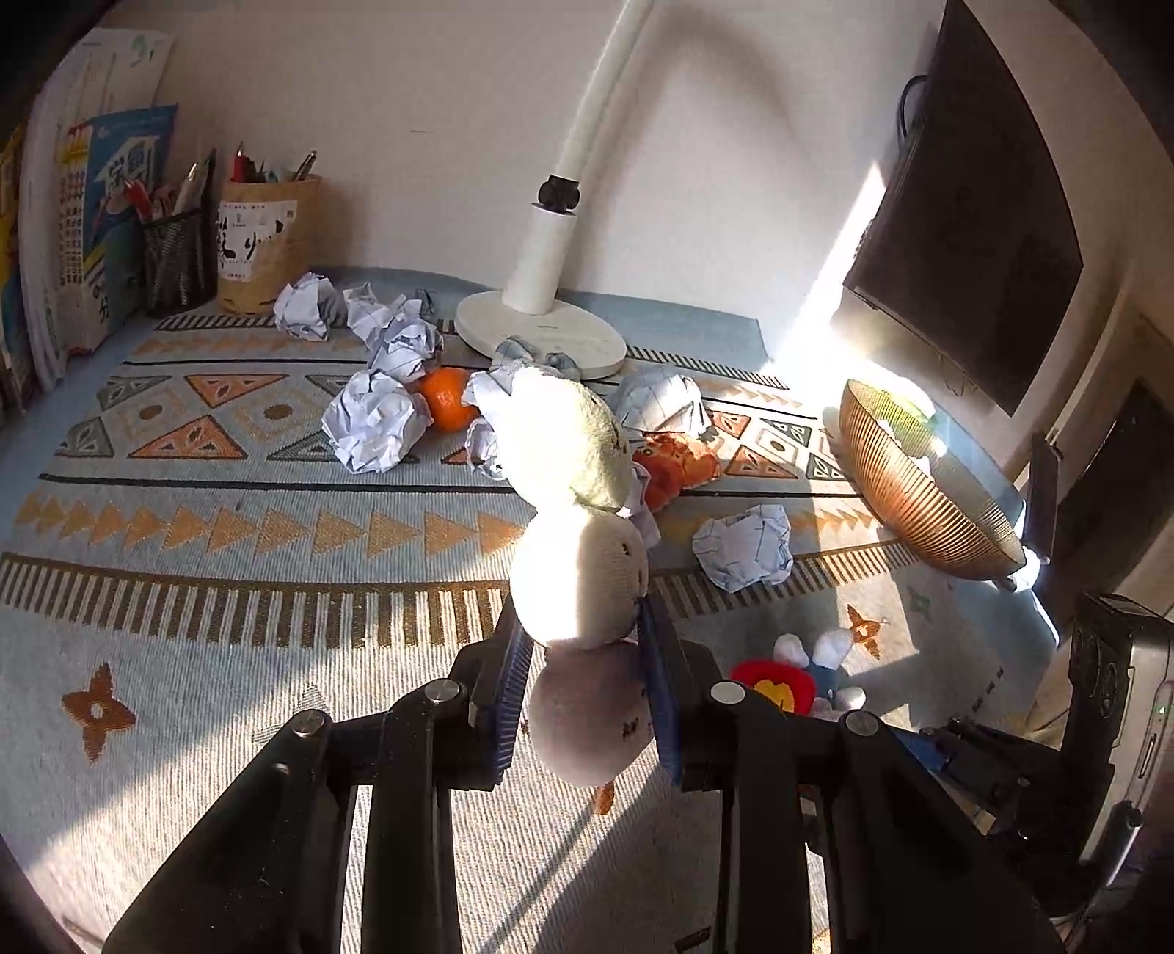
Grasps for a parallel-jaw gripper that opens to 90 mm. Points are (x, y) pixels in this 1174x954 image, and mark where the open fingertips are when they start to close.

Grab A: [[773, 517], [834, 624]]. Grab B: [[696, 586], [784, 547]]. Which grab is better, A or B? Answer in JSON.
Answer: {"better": "B", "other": "misses"}

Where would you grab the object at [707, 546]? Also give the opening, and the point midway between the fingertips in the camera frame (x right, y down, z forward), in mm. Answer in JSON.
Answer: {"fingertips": [[720, 509], [772, 630]], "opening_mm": 85, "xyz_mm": [90, 41, 236]}

